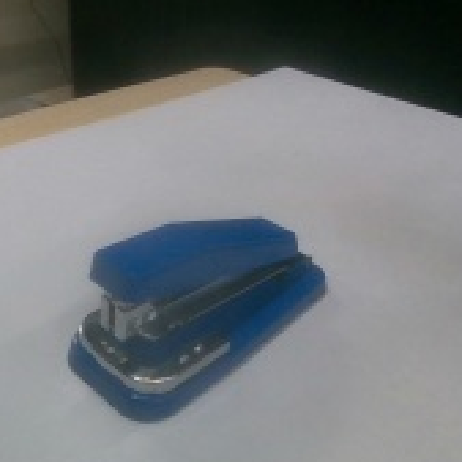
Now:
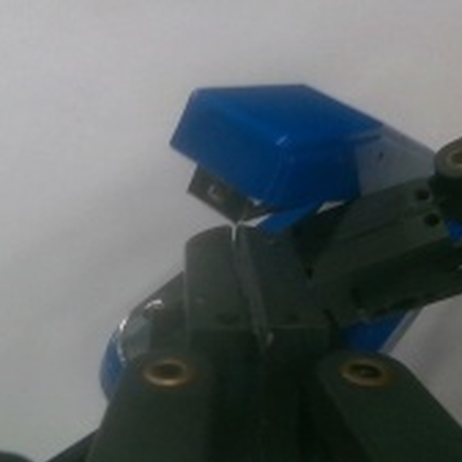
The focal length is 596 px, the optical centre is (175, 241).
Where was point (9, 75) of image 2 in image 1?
[22, 199]
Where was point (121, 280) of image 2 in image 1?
[85, 314]
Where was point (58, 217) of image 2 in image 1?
[47, 279]
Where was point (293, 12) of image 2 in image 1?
[226, 166]
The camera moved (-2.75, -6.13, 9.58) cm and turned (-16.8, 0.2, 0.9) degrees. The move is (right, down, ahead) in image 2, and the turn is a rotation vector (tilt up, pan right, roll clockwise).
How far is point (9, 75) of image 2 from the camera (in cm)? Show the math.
In image 1: (22, 199)
Lens distortion: small
Corrected for the turn = (22, 199) rotated by (16.8, -0.2, -0.9) degrees = (7, 17)
Shift in y = 17 - 75 = -58 px
Pixels from centre = 17 - 241 = -224 px
Depth = (focal length * move down - pixels from centre * move ahead) / shift = (596 * (-6.13) - (-224) * 9.58) / (-58) = (-3653.48 - (-2145.92)) / (-58) = -1507.56 / (-58) = 26.0 cm
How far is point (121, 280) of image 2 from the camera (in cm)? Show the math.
In image 1: (85, 314)
Lens distortion: small
Corrected for the turn = (85, 314) rotated by (16.8, -0.2, -0.9) degrees = (82, 139)
Shift in y = 139 - 280 = -141 px
Pixels from centre = 139 - 241 = -102 px
Depth = (focal length * move down - pixels from centre * move ahead) / shift = (596 * (-6.13) - (-102) * 9.58) / (-141) = (-3653.48 - (-977.16)) / (-141) = -2676.32 / (-141) = 19.0 cm
